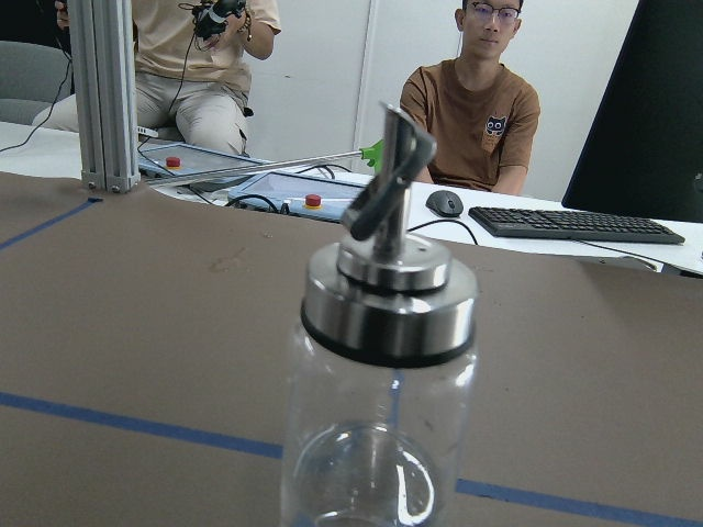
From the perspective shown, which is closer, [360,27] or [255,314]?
[255,314]

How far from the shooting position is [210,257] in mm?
530

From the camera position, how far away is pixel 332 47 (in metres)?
2.394

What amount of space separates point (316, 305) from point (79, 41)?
60.6 cm

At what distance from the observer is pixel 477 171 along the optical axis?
1.683 metres

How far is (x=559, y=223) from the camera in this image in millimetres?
1070

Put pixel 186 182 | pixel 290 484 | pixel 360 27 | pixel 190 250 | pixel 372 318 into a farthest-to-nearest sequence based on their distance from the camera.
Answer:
pixel 360 27
pixel 186 182
pixel 190 250
pixel 290 484
pixel 372 318

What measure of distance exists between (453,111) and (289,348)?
1.424 m

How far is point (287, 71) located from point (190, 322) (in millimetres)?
2269

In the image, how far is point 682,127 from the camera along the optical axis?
67.7 cm

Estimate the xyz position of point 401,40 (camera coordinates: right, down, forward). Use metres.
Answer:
(0.225, -1.028, 2.351)

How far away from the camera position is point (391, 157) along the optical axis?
133 millimetres

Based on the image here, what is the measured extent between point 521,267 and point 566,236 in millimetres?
497

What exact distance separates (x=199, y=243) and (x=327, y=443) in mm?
450

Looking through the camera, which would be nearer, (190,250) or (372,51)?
(190,250)

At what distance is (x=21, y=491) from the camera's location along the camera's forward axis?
0.254 metres

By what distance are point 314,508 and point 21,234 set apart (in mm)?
509

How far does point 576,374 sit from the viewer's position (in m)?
0.409

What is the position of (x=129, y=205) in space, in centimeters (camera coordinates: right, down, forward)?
(-27.9, -7.0, 63.4)

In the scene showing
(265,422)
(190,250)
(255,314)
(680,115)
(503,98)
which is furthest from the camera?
(503,98)

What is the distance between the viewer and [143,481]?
0.269m

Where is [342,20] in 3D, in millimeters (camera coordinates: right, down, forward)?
(-49, -1117, 2345)

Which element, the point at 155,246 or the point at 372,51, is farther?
the point at 372,51
